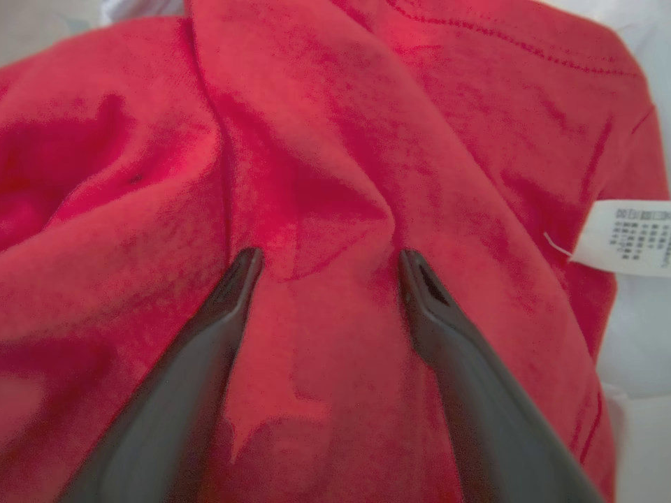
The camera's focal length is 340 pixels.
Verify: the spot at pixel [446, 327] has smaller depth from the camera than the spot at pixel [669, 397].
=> yes
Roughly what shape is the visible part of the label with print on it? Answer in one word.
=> Rectangular
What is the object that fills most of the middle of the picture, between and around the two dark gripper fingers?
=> It is a piece of red fabric, probably a garment.
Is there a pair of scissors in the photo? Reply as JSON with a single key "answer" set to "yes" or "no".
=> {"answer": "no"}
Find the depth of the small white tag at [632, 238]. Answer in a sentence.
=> It's about 11 cm away.
